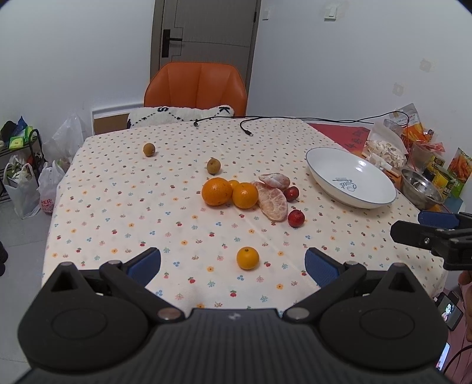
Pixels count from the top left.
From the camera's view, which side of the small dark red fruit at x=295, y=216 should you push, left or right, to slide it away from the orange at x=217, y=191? left
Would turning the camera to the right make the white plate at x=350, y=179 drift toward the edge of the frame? no
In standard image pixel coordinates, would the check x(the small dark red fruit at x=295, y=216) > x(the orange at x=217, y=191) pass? yes
